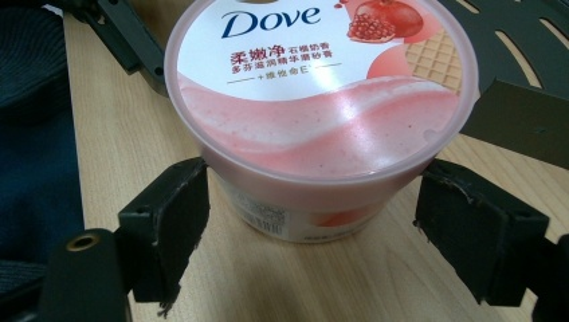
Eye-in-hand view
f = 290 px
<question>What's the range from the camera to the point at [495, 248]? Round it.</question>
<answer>6 cm.</answer>
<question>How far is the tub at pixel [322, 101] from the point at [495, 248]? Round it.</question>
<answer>5 cm.</answer>
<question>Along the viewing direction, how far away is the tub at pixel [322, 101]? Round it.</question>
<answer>7 cm.</answer>
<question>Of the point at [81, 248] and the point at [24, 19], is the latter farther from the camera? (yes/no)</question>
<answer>Yes.</answer>
